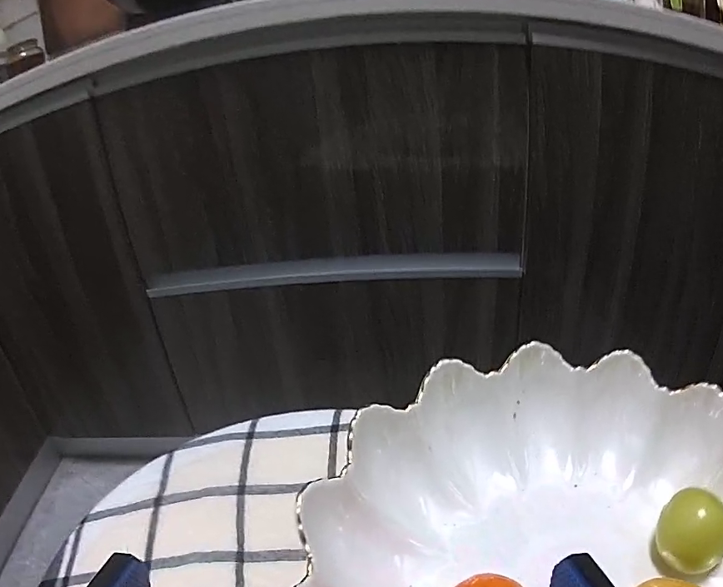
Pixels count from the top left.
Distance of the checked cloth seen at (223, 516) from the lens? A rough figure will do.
about 30 centimeters
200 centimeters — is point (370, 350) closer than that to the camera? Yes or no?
yes
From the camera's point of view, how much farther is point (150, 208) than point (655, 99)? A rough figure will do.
about 13 centimeters
